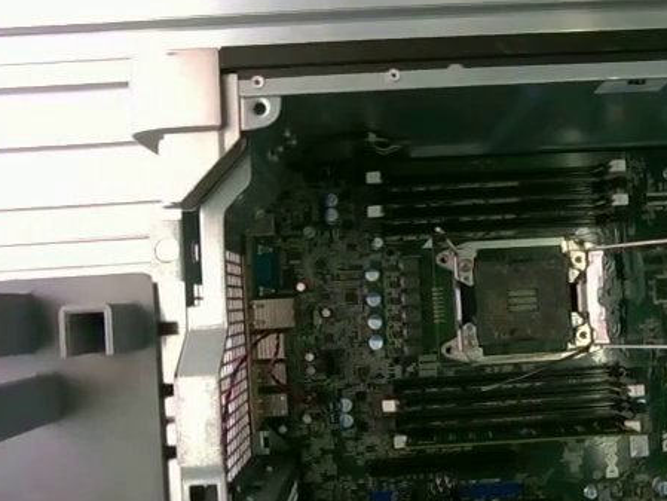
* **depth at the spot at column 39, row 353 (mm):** 387
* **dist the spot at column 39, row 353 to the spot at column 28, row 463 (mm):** 70
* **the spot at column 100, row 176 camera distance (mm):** 399
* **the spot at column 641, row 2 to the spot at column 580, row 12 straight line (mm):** 41
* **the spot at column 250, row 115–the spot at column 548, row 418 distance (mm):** 252
